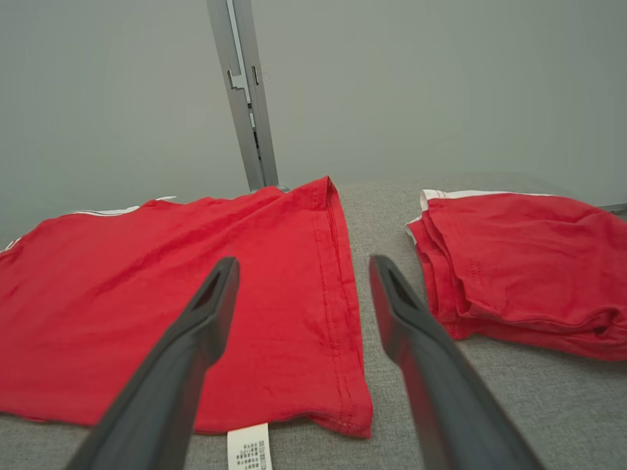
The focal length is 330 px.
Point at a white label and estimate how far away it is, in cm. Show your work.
Pixel: (248, 455)
Endpoints: (227, 456), (269, 452)
Apparent size = √((269 − 227)² + (456 − 452)²) = 42 px
Actual size ≈ 2.3 cm
Distance = focal length × actual size ÷ apparent size = 330 × 2.3 ÷ 42 = 18.1 cm
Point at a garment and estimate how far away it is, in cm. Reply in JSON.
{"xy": [549, 278], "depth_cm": 21.6}
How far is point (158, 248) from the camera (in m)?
0.325
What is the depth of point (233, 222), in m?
0.364
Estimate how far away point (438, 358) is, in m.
0.070
